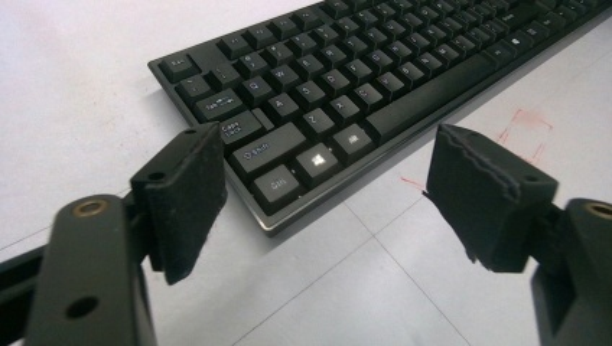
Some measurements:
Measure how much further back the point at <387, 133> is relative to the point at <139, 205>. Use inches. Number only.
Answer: 3.7
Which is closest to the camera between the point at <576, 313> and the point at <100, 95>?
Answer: point at <576, 313>
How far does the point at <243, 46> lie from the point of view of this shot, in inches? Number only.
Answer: 7.6
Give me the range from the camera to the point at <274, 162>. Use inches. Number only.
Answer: 6.1
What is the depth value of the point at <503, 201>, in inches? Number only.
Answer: 3.0
